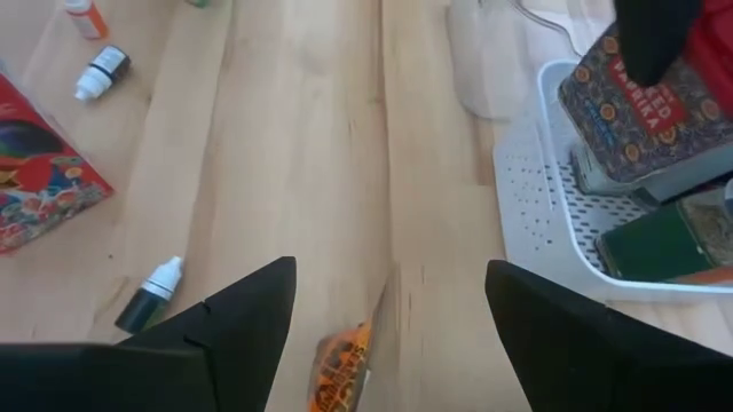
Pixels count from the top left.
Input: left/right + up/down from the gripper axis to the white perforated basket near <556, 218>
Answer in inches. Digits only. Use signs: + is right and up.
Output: (3.8, -0.8)
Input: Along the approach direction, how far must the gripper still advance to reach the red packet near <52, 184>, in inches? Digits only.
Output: 4.3
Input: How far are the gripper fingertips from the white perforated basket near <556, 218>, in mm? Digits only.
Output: 135
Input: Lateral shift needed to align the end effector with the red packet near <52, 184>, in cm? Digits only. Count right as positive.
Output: -19.1
